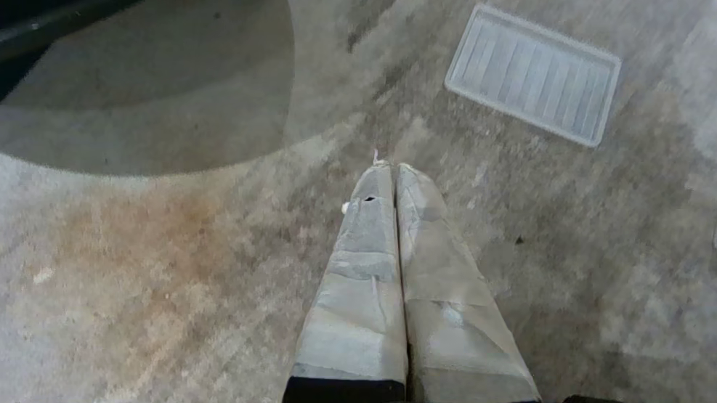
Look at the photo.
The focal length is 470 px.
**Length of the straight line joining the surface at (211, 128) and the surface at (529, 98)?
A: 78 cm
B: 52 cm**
B

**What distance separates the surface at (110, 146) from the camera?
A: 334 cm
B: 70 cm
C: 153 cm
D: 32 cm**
B

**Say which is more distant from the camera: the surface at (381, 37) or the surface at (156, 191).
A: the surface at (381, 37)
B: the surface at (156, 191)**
A

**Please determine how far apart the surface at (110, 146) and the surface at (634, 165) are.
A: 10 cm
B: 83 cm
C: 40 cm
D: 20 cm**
B

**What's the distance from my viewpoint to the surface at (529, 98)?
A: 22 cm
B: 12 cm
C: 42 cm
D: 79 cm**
D

